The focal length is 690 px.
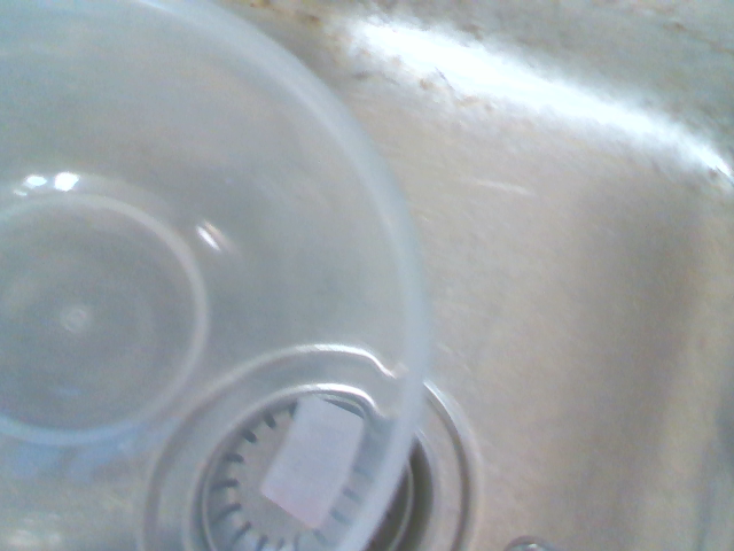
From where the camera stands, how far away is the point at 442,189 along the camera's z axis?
18.1cm

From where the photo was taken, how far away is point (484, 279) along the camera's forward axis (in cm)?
18.4

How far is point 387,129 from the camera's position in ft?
0.58
